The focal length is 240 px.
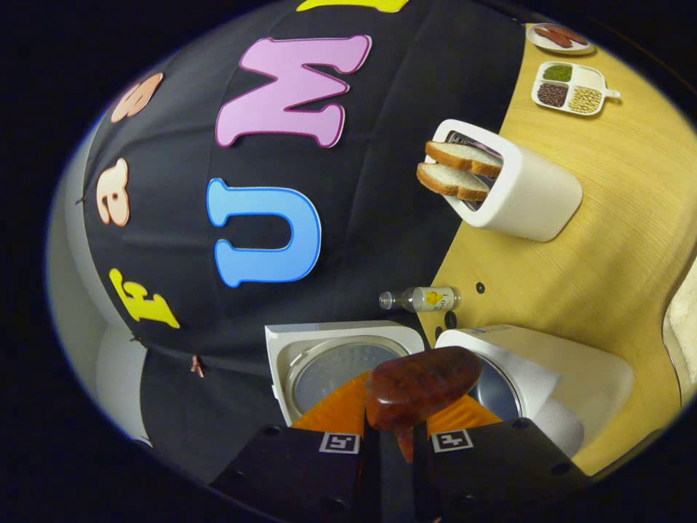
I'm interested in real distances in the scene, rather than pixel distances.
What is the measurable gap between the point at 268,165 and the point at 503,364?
1.883 feet

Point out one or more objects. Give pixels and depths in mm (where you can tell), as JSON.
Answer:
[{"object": "wooden spoon", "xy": [422, 388], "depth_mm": 74}, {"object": "open rice cooker", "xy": [564, 385]}]

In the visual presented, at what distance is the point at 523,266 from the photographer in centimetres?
32.5

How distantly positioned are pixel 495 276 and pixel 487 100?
0.493 meters

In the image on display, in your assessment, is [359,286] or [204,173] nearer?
[204,173]

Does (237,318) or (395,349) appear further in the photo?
(237,318)

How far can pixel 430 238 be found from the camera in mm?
600

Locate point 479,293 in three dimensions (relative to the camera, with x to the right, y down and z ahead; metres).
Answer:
(0.282, 0.078, 0.444)

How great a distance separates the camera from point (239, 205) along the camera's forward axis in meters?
0.508

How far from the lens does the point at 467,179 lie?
24.5 centimetres

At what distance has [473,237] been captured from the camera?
0.472 m

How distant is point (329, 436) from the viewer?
6.2 cm

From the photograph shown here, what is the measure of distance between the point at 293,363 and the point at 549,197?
1.259 feet

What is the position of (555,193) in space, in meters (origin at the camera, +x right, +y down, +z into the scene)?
(0.228, -0.093, 0.175)

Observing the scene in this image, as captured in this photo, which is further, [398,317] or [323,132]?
[398,317]

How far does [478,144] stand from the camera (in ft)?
0.780

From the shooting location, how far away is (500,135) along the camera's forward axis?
35.0 centimetres

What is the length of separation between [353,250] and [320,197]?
0.181 m
